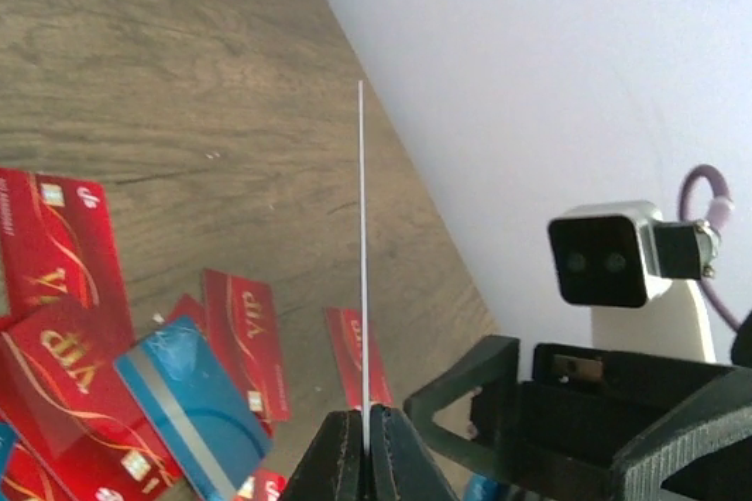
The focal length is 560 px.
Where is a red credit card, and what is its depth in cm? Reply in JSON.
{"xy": [44, 373], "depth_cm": 21.6}
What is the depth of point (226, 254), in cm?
33.5
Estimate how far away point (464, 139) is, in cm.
68.2
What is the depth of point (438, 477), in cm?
6.6
